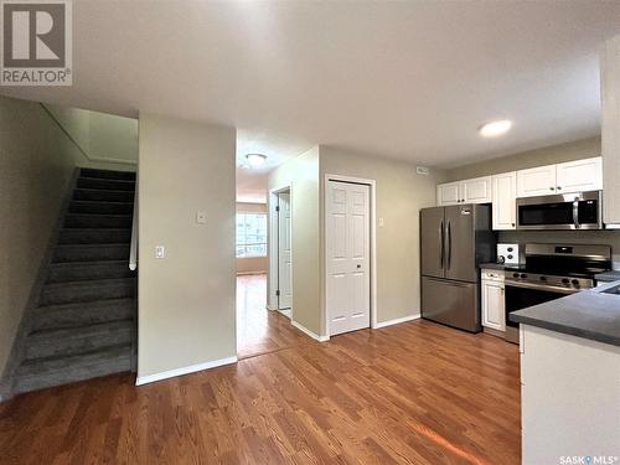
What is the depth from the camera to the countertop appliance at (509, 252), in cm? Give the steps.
Edges: (496, 254), (520, 254)
True span across the view ≈ 32.7 cm
Span in the image = 520 − 496 = 24 px
Focal length ≈ 270 px
Distance = focal length × true span / span in the image = 270 × 32.7 / 24 = 367.9 cm
